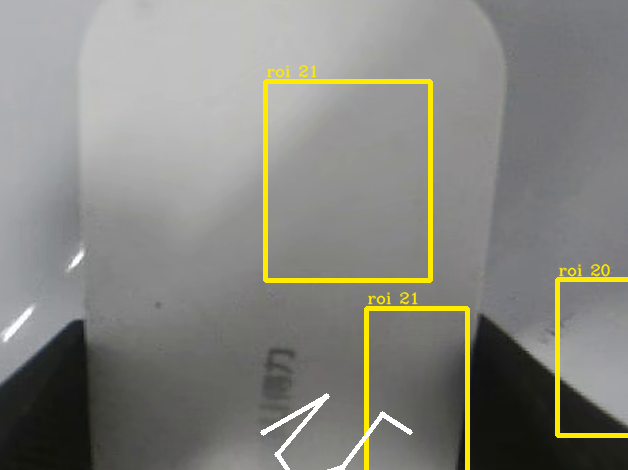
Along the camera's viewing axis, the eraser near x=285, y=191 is 4.2 inches out.
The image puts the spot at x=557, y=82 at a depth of 5.1 inches.
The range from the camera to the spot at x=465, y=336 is 4.2 inches.
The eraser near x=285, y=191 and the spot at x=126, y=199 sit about 1.0 inches from each other.
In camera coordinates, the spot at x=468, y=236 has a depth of 4.2 inches.
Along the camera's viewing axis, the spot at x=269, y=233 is 4.2 inches out.
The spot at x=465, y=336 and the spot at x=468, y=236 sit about 0.6 inches from each other.
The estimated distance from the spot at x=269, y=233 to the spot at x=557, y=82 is 2.5 inches.
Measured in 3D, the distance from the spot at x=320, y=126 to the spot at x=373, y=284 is 1.1 inches.
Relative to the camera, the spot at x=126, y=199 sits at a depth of 4.1 inches.
